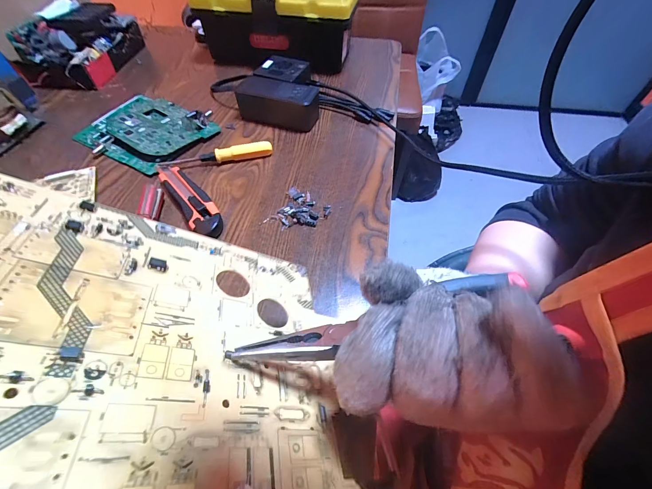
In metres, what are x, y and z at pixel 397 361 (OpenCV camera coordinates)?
(0.029, 0.047, 0.123)

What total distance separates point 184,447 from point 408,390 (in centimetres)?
9.7

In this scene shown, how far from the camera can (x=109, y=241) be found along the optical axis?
0.181 meters

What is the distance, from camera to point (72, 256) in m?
0.161

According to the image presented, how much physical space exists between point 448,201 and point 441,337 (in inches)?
53.61

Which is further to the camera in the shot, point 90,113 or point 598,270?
point 90,113

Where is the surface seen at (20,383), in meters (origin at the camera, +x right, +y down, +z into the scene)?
(-0.114, 0.052, 0.114)

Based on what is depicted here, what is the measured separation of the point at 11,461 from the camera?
99mm

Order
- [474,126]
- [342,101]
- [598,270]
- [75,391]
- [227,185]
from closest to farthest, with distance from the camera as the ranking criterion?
1. [75,391]
2. [598,270]
3. [227,185]
4. [342,101]
5. [474,126]

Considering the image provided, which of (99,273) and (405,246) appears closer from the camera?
(99,273)

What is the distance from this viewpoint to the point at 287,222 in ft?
1.278

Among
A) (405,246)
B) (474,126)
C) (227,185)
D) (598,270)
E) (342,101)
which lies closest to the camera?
(598,270)

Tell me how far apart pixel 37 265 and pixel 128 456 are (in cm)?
10.1

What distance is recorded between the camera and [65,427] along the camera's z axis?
11.3cm

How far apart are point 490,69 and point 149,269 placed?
197.4 cm

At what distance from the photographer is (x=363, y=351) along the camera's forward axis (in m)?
0.126

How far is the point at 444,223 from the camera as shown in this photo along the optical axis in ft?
4.464

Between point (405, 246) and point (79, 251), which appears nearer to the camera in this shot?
point (79, 251)

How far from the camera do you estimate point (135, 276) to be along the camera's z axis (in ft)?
0.570

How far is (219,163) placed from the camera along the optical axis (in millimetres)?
452

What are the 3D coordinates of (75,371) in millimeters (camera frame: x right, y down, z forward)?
(-103, 53, 126)

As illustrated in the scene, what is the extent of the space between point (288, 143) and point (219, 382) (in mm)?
397

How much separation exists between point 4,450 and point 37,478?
0.014 m
